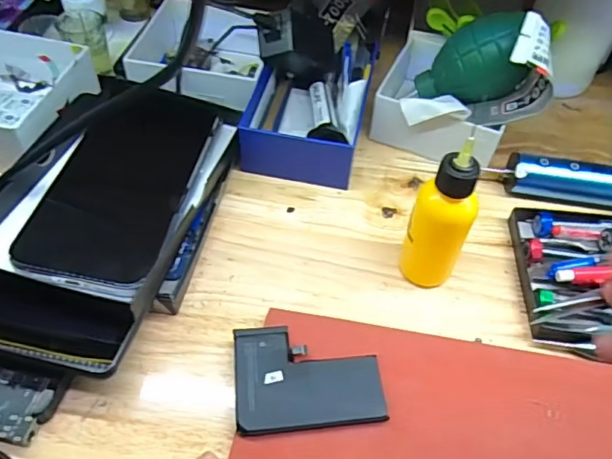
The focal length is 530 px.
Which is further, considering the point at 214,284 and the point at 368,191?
the point at 368,191

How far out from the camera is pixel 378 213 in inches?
14.81

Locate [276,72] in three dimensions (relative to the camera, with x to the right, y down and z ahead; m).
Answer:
(-0.025, -0.134, 0.454)

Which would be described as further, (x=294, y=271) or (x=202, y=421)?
(x=294, y=271)

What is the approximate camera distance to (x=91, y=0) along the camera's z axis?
1.472 ft

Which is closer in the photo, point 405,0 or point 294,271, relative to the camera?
point 294,271

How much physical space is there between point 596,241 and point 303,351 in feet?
0.694

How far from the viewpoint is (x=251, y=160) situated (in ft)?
1.296

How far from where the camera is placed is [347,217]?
373 millimetres

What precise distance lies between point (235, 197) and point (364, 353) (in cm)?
15.0

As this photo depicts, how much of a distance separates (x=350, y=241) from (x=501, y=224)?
0.366 ft

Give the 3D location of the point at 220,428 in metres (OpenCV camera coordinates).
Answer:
(-0.043, 0.101, 0.273)

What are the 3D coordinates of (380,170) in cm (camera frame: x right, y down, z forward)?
(5.7, -4.5, 40.3)

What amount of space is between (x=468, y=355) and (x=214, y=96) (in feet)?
0.876

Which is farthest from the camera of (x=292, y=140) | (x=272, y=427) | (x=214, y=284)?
(x=292, y=140)

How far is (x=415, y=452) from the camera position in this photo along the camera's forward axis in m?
0.262

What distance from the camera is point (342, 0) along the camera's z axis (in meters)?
0.482

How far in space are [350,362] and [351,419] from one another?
0.031 meters

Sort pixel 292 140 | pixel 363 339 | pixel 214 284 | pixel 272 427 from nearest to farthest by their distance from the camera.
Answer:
pixel 272 427 → pixel 363 339 → pixel 214 284 → pixel 292 140

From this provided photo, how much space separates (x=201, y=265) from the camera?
341 millimetres

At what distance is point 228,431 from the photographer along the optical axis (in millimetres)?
272

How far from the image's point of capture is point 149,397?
0.285 meters

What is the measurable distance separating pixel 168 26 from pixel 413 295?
1.016 feet
